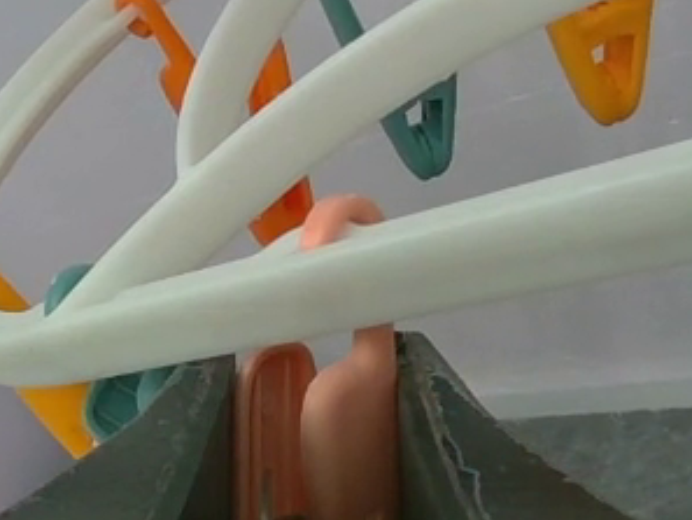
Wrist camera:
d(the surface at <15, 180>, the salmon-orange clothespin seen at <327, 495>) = 26 inches
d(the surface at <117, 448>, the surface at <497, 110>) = 18 inches
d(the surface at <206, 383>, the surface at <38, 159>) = 24 inches
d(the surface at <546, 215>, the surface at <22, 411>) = 35 inches
